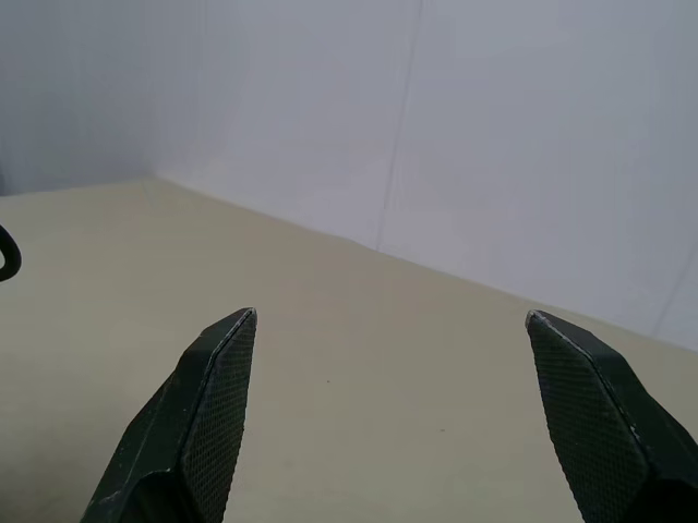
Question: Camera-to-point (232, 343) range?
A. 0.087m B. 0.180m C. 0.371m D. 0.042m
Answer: A

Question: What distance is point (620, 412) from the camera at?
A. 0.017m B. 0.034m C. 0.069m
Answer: C

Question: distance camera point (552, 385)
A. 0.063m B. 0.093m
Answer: B

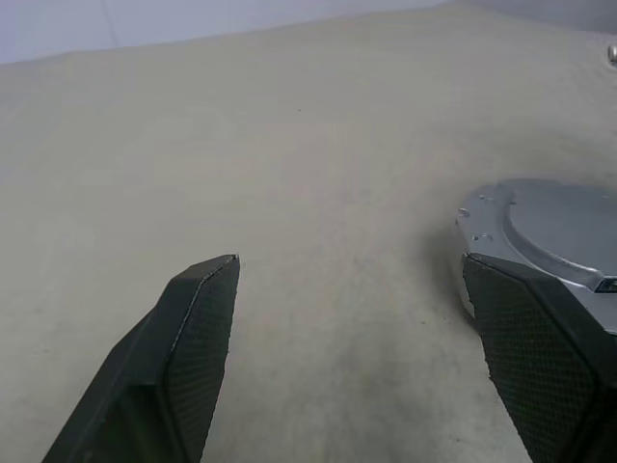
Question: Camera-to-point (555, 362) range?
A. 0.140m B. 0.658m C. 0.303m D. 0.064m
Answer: D

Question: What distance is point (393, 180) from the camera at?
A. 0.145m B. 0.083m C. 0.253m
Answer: C

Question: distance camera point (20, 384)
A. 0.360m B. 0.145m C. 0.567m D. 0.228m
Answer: B

